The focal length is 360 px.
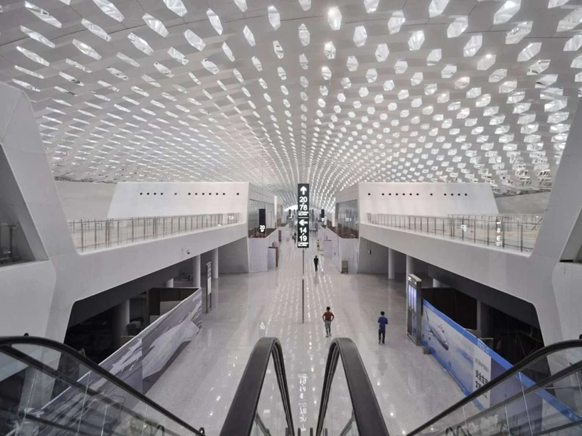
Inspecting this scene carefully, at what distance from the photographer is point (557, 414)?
99.5 inches

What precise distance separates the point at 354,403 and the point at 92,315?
300 inches

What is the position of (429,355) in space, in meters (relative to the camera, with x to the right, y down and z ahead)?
(3.91, 3.89, 10.02)

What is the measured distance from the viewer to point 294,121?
87.1 ft

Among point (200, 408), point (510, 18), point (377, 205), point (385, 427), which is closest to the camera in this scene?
point (385, 427)

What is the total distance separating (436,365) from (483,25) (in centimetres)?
1073

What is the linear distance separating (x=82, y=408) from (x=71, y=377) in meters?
0.32

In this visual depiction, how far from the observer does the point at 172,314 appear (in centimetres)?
948

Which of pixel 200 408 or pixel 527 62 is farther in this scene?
pixel 527 62

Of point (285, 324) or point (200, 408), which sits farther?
point (285, 324)

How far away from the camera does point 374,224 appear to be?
818 inches

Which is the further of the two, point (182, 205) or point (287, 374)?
point (182, 205)

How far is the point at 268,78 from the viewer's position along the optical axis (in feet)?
59.4

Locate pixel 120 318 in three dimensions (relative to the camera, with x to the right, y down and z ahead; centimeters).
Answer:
(-534, 315, 1148)

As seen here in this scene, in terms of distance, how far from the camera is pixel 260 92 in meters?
20.4

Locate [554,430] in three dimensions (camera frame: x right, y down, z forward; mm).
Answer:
(1876, 1515, 2501)

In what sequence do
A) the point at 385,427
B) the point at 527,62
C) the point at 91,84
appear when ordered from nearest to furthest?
the point at 385,427, the point at 527,62, the point at 91,84

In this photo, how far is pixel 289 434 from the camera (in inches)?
237

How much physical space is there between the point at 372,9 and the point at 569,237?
9124 millimetres

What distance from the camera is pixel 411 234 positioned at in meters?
13.0

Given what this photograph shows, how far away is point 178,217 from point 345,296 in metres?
8.73

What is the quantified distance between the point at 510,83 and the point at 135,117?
840 inches

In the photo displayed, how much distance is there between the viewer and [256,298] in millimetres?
16718
